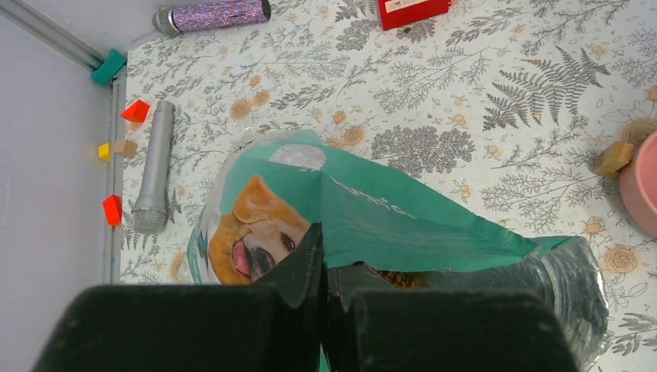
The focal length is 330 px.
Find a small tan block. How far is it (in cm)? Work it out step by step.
Position in the image: (614, 158)
Edge pixels: (605, 176), (623, 141)
Size in pixels = √((623 − 605)² + (176 − 141)²) = 39 px
Real size ≈ 4.2 cm
Depth = focal length × real size / size in pixels = 330 × 4.2 / 39 = 35.5 cm
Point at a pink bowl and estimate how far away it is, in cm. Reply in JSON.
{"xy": [639, 172], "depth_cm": 31.3}
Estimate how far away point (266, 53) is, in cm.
57.0
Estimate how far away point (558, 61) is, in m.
0.418
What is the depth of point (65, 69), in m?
0.646
